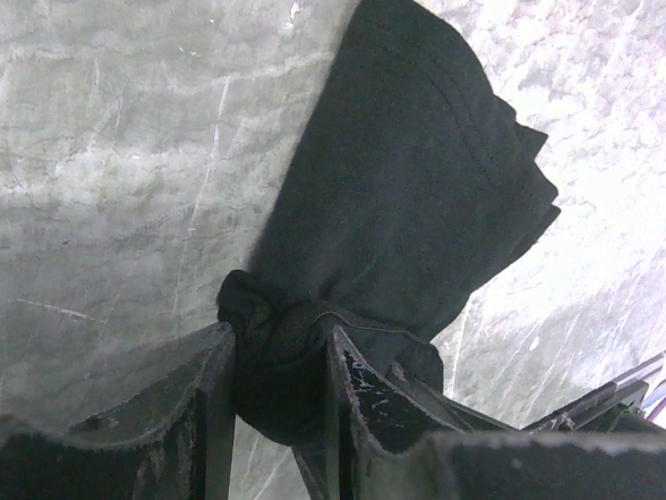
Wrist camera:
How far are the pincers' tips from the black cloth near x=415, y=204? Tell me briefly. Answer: The straight-line distance between the gripper tips and the black cloth near x=415, y=204 is 0.065 m.
